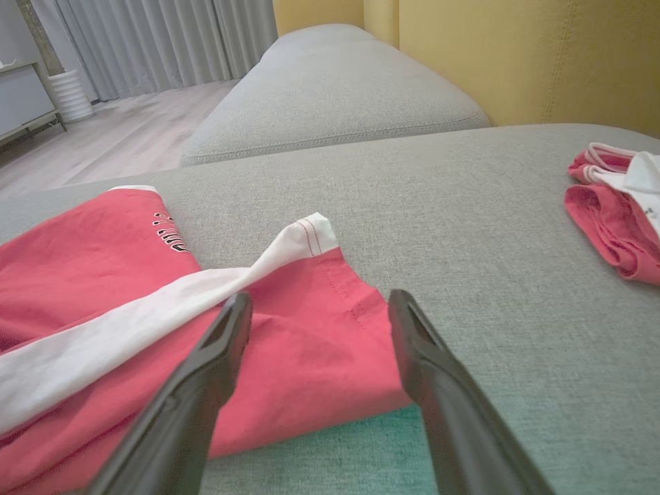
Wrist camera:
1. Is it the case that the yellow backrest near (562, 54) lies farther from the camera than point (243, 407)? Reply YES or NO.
YES
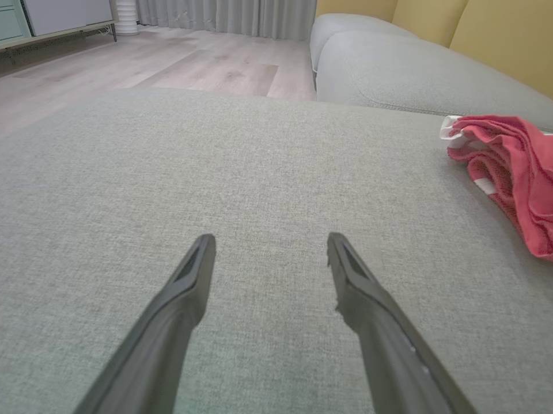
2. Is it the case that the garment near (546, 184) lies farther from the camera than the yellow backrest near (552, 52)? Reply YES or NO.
NO
